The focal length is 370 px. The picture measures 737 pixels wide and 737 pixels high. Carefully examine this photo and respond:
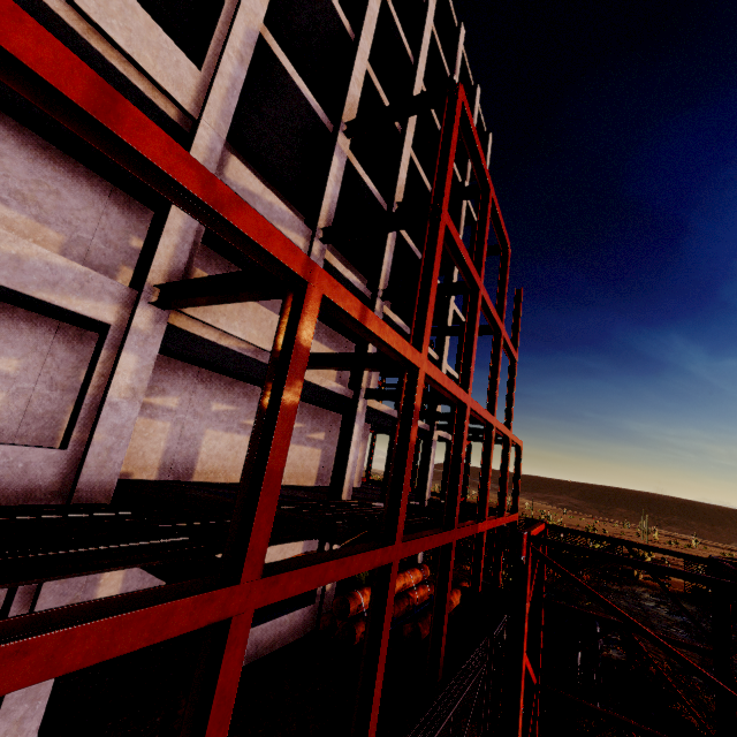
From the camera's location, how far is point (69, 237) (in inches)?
365

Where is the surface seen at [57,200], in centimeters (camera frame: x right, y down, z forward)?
(-763, -411, 903)

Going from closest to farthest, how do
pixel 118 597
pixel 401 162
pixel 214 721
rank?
1. pixel 118 597
2. pixel 214 721
3. pixel 401 162

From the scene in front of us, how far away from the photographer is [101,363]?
21.1 ft

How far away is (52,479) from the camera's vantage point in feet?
19.2

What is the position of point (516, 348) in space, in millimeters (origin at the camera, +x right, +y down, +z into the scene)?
(7780, -1060, 19375)

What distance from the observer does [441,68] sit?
21.0m

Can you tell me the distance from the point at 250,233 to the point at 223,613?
408cm

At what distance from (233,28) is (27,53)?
823cm

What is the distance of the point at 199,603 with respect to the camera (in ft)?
11.9

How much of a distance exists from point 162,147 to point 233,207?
2.57 feet

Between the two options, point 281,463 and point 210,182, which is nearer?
point 210,182

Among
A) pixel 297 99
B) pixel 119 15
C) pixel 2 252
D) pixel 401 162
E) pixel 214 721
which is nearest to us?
pixel 214 721

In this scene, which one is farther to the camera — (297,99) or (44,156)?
(297,99)

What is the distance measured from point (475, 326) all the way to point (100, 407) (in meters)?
10.3

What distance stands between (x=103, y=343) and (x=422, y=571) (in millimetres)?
14932

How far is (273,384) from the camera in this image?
4.89m

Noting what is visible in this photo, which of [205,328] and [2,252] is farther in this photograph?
[205,328]

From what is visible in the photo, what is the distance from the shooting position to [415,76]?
16922 millimetres

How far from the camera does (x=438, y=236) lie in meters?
8.99

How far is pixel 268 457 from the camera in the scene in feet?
14.4

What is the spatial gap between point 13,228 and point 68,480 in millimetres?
6350

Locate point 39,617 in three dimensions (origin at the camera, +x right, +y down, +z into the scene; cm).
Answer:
(-254, 193, 285)
